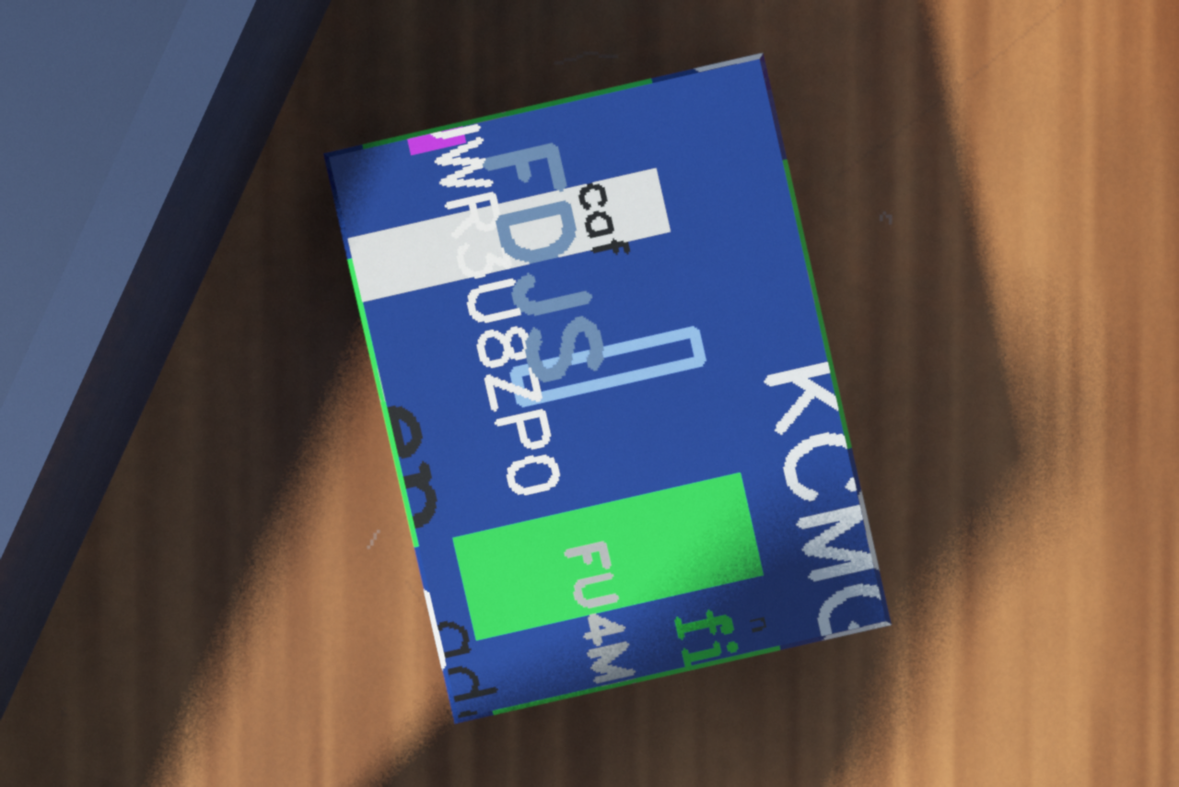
Q1. How far from the camera would you say point (414, 457) is?
Options: 42 in | 17 in | 66 in | 27 in
A1. 17 in

Q2. What's the z-distance of the box at (608, 388) from the camera?
Options: 17 in | 32 in
A2. 17 in

Q3. What depth does the camera see point (16, 218) at?
Options: 10 in | 18 in
A3. 18 in

